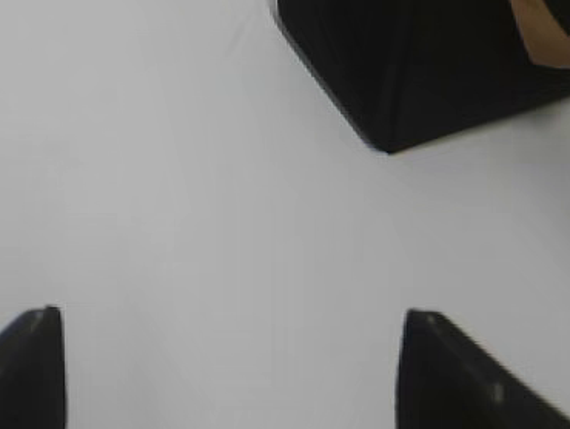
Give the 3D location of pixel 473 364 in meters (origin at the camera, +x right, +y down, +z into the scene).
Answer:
(0.023, 0.019, 0.100)

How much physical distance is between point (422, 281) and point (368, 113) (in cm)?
10.9

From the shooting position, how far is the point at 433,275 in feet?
1.383

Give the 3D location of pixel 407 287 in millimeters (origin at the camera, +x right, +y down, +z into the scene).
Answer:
(64, 38, 415)

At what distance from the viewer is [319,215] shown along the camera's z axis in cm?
43.7

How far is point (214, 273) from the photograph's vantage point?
405 millimetres

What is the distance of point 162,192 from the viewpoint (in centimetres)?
43.4

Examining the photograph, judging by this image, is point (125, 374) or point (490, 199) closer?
point (125, 374)

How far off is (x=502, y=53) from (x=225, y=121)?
0.558 feet

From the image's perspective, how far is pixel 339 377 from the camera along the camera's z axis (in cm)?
37.9

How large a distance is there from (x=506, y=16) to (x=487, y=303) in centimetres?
16.1

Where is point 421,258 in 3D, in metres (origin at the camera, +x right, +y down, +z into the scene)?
(0.074, 0.024, 0.428)

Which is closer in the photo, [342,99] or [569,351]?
[569,351]

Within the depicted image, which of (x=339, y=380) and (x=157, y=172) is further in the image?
(x=157, y=172)

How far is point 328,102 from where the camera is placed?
0.495 m

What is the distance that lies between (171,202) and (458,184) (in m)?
0.171

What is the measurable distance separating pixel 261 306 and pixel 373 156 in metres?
0.129

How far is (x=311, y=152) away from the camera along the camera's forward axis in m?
0.467

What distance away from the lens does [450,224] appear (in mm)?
444

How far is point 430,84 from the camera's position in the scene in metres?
0.450
